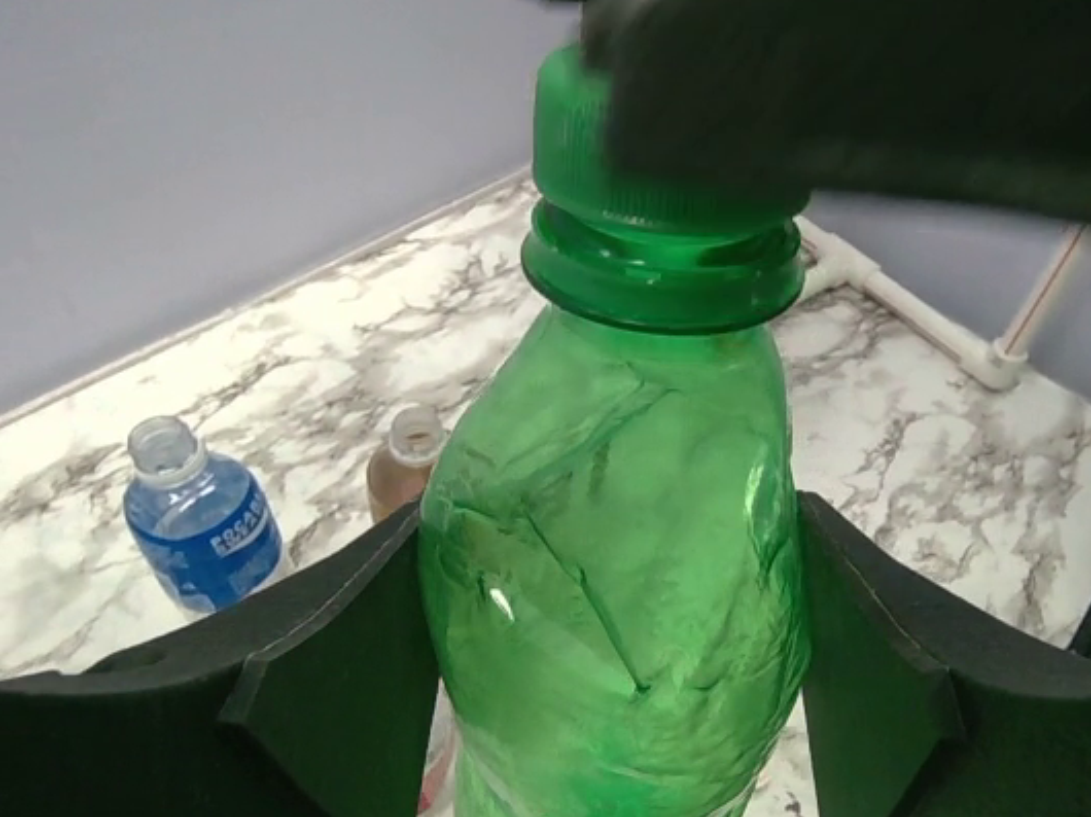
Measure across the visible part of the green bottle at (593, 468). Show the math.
Real size ≈ 4.9 cm
Endpoints: (435, 471), (789, 465)
Apparent size = sqrt((789 - 435)^2 + (471 - 465)^2) = 354 px
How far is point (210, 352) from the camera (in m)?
0.688
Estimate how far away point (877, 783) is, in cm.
8.6
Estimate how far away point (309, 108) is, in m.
0.682
